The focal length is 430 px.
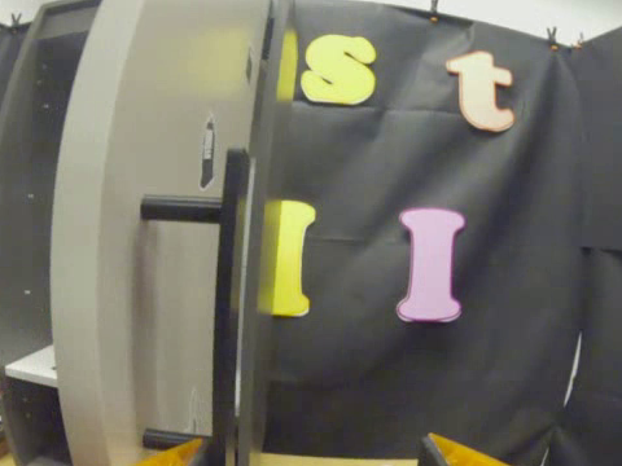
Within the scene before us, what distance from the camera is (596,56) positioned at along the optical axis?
0.780 m

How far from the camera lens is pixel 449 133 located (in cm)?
91.0

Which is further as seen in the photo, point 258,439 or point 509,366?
point 509,366

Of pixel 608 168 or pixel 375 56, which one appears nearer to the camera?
pixel 608 168

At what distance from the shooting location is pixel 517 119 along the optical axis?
889 millimetres

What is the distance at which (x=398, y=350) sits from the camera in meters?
0.881

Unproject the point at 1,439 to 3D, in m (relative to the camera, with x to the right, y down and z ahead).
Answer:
(-0.627, 0.441, 0.563)

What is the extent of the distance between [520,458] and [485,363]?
329 millimetres

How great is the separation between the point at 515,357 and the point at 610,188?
1.635 ft

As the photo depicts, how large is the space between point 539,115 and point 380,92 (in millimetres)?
397

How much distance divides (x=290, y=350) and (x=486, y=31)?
1.060 m

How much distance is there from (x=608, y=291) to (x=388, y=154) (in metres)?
0.613

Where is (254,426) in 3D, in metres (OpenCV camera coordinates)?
(-0.075, 0.289, 0.493)

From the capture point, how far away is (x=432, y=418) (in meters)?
0.854

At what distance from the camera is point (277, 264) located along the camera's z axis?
0.931 meters

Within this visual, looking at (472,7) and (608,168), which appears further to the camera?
(472,7)

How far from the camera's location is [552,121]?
88.3cm

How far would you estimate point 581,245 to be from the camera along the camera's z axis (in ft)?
2.745

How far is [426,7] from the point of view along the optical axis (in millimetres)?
955

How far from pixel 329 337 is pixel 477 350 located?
341mm

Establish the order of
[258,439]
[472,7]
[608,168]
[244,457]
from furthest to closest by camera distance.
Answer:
[472,7] > [608,168] > [258,439] > [244,457]

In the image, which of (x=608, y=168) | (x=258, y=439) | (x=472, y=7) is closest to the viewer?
(x=258, y=439)

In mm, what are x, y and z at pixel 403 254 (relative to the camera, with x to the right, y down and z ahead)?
(204, 50, 899)
